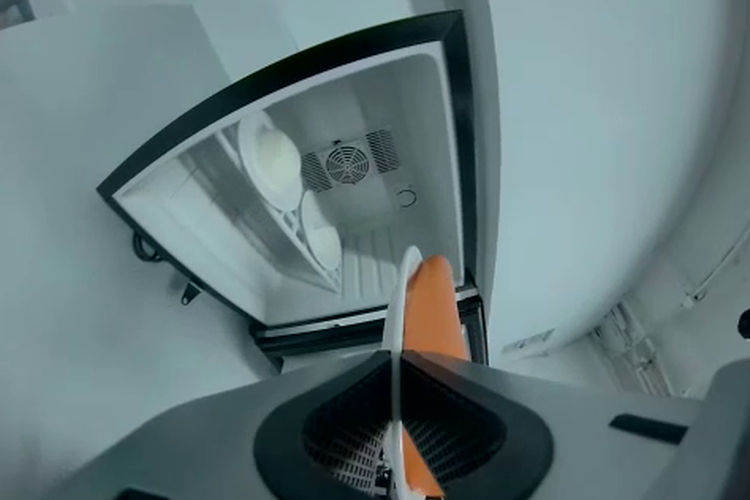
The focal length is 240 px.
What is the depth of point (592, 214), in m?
0.91
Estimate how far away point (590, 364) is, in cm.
221.7
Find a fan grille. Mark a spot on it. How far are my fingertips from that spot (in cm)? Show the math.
Where the fingertips would meet: at (409, 347), depth ≈ 11.0 cm
Fan grille: at (348, 165), depth ≈ 43.9 cm
Forward = object depth - fingertip depth = 43.9 - 11.0 = 32.9 cm
Right of the fingertips ≈ -9.2 cm
Down from the fingertips ≈ -19.2 cm
Total distance = √(forward² + right² + down²) = √(32.9² + (-9.2)² + (-19.2)²) = 39.2 cm
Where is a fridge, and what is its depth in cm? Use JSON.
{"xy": [288, 192], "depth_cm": 32.8}
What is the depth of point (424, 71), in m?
0.19
